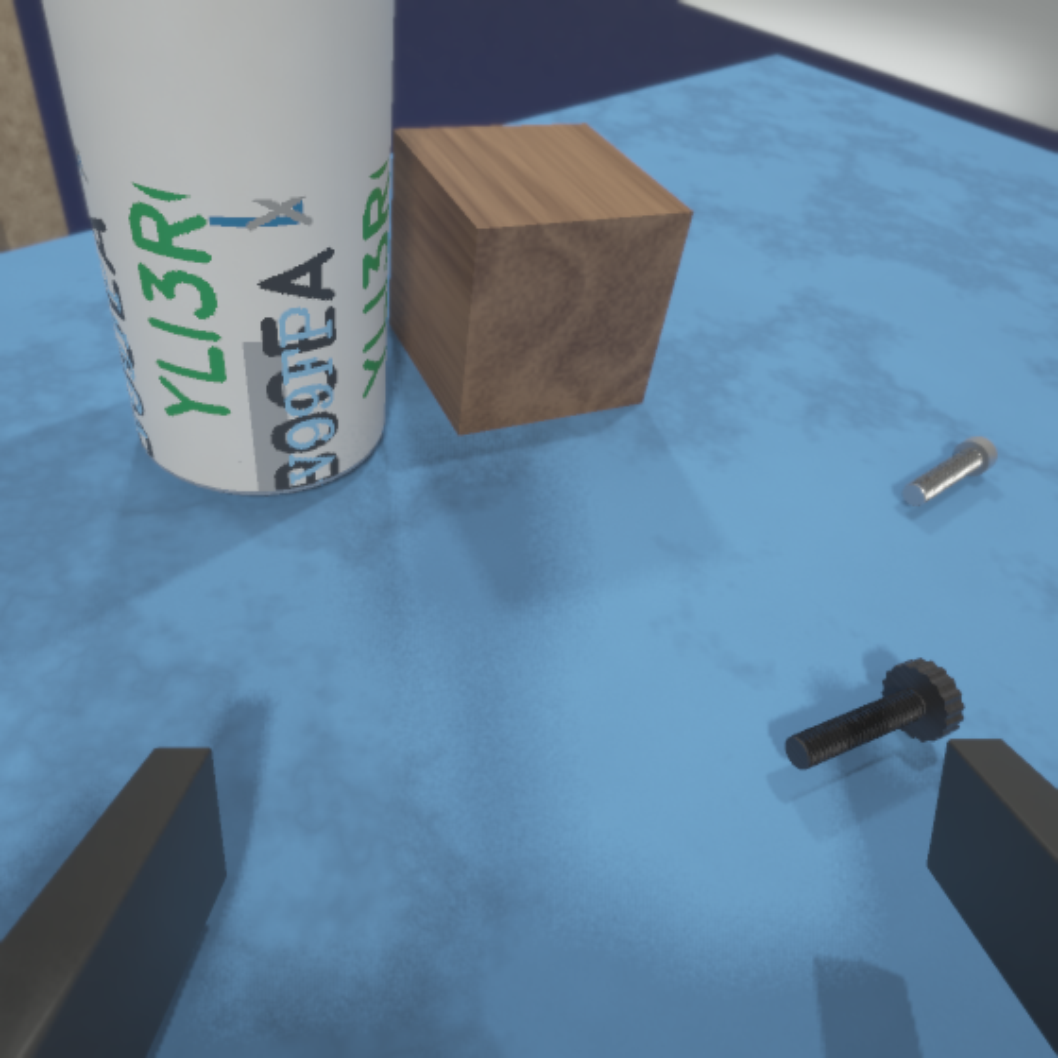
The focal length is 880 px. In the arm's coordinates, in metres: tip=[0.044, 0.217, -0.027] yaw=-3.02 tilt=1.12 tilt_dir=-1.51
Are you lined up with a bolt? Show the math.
Bolt: at (905, 703)
Going straight down, the gripper lands at: (556, 885)
Offset right in the image ~ 0.062 m
Offset up in the image ~ 0.030 m
Image right, in the arm's axes = (cos(yaw), sin(yaw)) = (cos(-3.02), sin(-3.02)) = (-0.993, -0.121)
Image up, in the arm's axes = (-sin(yaw), cos(yaw)) = (0.121, -0.993)
Move = offset right * image right + offset up * image up = 0.062 * (-0.993, -0.121) + 0.030 * (0.121, -0.993) = (-0.058, -0.037) m
New position = tip + move = (0.044, 0.217) + (-0.058, -0.037) = (-0.014, 0.180) m
Length of the move = sqrt((-0.058)**2 + (-0.037)**2) = 0.069 m
Lined up (within 0.02 m)? 0.069 >= 0.02, so no
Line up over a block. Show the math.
Block: at (529, 271)
Going straight down, the gripper lands at: (556, 885)
Offset right in the image ~ -0.006 m
Offset up in the image ~ 0.113 m
Image right, in the arm's axes = (cos(yaw), sin(yaw)) = (cos(-3.02), sin(-3.02)) = (-0.993, -0.121)
Image up, in the arm's axes = (-sin(yaw), cos(yaw)) = (0.121, -0.993)
Move = offset right * image right + offset up * image up = -0.006 * (-0.993, -0.121) + 0.113 * (0.121, -0.993) = (0.020, -0.111) m
New position = tip + move = (0.044, 0.217) + (0.020, -0.111) = (0.064, 0.106) m
Length of the move = sqrt(0.020**2 + (-0.111)**2) = 0.113 m
Lined up before moving (within 0.02 m)? 0.113 >= 0.02, so no
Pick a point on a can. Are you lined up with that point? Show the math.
Can: at (238, 225)
Going straight down, the gripper lands at: (556, 885)
Offset right in the image ~ -0.057 m
Offset up in the image ~ 0.076 m
Image right, in the arm's axes = (cos(yaw), sin(yaw)) = (cos(-3.02), sin(-3.02)) = (-0.993, -0.121)
Image up, in the arm's axes = (-sin(yaw), cos(yaw)) = (0.121, -0.993)
Move = offset right * image right + offset up * image up = -0.057 * (-0.993, -0.121) + 0.076 * (0.121, -0.993) = (0.066, -0.069) m
New position = tip + move = (0.044, 0.217) + (0.066, -0.069) = (0.110, 0.148) m
Length of the move = sqrt(0.066**2 + (-0.069)**2) = 0.095 m
Lined up (within 0.02 m)? 0.095 >= 0.02, so no
